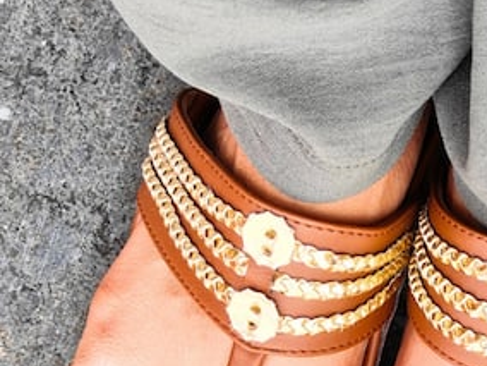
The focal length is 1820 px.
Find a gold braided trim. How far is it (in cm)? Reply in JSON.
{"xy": [242, 258], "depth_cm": 56.1}
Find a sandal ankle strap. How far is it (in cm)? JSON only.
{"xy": [264, 248], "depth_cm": 55.6}
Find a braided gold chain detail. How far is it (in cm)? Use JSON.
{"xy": [228, 291], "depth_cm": 56.5}
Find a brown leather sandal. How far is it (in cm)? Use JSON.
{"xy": [259, 318], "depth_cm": 56.2}
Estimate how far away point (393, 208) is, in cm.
58.0
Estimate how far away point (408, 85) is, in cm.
47.7
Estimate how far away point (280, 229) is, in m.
0.553
